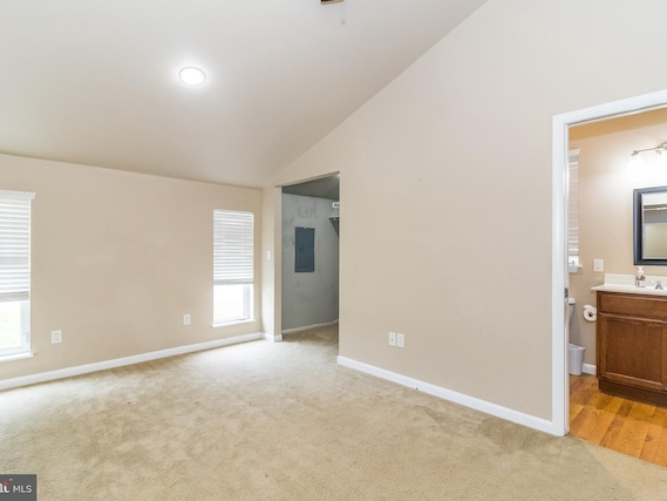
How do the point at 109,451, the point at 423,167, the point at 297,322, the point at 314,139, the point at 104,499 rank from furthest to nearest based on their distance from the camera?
the point at 297,322 > the point at 314,139 > the point at 423,167 > the point at 109,451 > the point at 104,499

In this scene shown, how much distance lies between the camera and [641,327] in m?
2.98

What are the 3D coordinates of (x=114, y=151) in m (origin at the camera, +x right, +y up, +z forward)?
(-2.23, 1.00, 3.52)

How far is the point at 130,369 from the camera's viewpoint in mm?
3804

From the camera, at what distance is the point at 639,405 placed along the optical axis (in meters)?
2.97

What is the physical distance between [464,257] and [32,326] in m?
4.10

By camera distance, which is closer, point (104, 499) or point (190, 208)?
point (104, 499)

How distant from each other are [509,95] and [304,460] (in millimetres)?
2931

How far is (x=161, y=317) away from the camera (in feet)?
13.8

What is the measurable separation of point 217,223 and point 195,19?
2.77 metres

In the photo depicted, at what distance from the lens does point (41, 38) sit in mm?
2252

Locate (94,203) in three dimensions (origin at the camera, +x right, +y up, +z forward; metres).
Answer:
(-2.56, 0.50, 3.72)

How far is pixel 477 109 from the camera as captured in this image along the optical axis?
2830 millimetres

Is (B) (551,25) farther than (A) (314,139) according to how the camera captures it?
No

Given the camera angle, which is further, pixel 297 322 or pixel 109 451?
pixel 297 322

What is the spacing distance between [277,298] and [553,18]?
414cm

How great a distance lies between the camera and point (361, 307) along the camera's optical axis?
3749mm

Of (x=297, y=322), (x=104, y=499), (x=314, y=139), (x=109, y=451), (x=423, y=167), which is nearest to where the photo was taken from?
(x=104, y=499)

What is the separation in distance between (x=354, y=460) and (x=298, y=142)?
3228mm

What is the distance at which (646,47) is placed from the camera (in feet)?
6.86

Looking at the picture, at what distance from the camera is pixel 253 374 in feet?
11.8

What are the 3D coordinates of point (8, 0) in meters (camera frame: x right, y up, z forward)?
(-1.89, 1.45, 2.02)

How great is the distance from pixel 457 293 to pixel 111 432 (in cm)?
282
